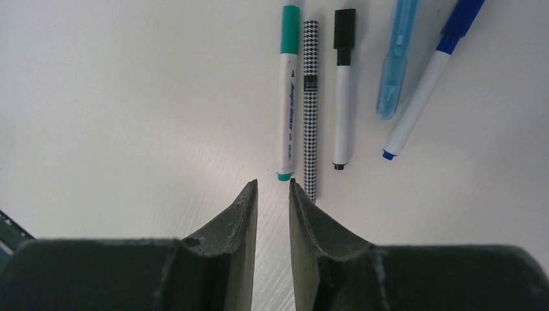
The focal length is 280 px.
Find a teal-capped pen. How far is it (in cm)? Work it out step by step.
Location: (397, 77)
Endpoints: (386, 56), (407, 60)
Apparent span = sqrt((407 - 386)**2 + (60 - 56)**2) = 21 px
Physical span ~ 1.2 cm
Distance from the camera = focal length * physical span / apparent span = 280 * 1.2 / 21 = 16.0 cm
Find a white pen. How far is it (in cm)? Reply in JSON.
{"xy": [346, 15], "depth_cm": 17.1}
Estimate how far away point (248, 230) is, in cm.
9.0
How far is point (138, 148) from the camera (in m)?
0.27
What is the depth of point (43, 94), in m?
0.30
